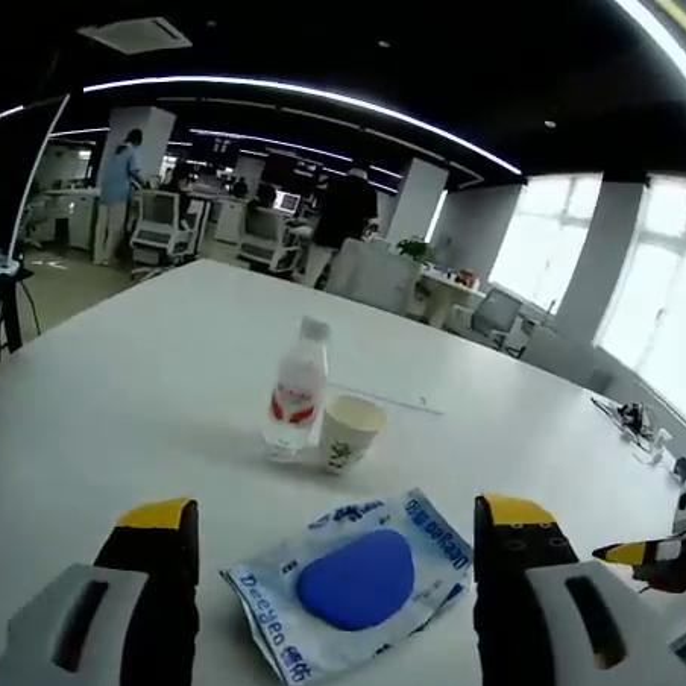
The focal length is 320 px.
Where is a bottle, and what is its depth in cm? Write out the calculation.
Position in the image: (301, 383)
Edges: (277, 384), (322, 396)
Apparent span = √((322 - 277)² + (396 - 384)²) = 47 px
Physical span ≈ 4.7 cm
Depth = focal length · physical span / apparent span = 320 · 4.7 / 47 = 32.0 cm
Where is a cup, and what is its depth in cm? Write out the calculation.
Position in the image: (354, 421)
Edges: (322, 463), (367, 400)
Apparent span = √((367 - 322)² + (463 - 400)²) = 77 px
Physical span ≈ 9.2 cm
Depth = focal length · physical span / apparent span = 320 · 9.2 / 77 = 38.2 cm
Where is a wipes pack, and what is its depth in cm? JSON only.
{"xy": [273, 575], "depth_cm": 18.8}
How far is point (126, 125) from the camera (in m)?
3.47
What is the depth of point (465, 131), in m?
3.27
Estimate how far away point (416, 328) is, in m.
1.05
